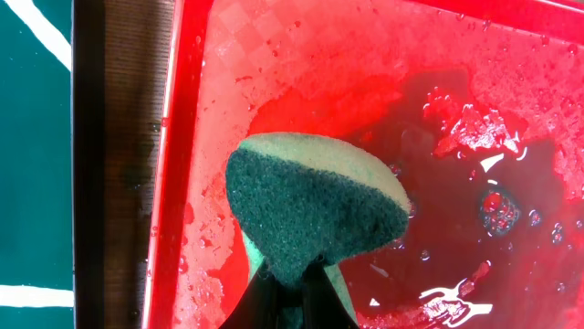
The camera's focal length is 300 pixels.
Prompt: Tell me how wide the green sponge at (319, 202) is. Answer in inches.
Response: 1.9

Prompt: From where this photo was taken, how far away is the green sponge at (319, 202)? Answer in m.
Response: 0.081

